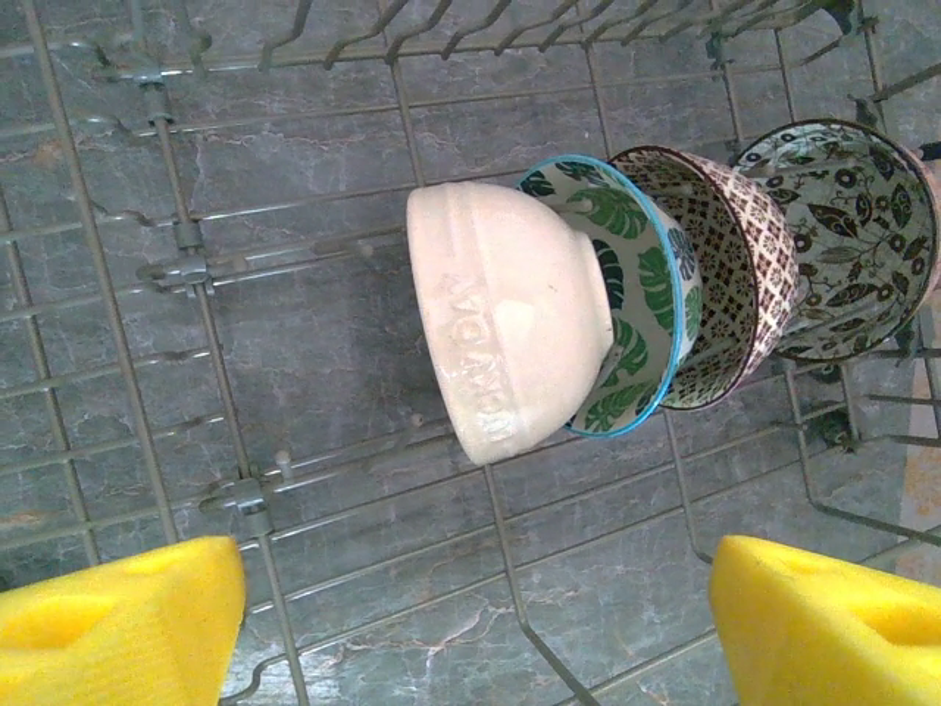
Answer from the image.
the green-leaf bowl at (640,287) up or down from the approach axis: down
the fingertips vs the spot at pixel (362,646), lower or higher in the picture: higher
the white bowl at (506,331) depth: 19 centimetres
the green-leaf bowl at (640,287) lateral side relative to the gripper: right
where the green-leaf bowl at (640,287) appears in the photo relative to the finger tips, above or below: above
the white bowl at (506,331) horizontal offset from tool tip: right by 1 centimetre
